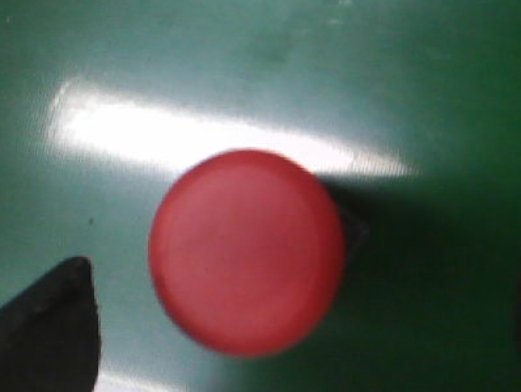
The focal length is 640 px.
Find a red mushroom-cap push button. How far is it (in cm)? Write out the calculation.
Pixel: (246, 252)
Edges: (191, 336), (303, 168)
Apparent size = sqrt((303 - 191)**2 + (336 - 168)**2) = 202 px
True size ~ 3.7 cm
Depth = focal length * true size / apparent size = 640 * 3.7 / 202 = 11.7 cm
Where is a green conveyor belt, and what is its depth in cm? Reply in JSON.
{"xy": [413, 63], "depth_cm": 19.8}
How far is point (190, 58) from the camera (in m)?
0.206
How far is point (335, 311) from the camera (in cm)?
19.2
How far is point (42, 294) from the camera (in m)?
0.097
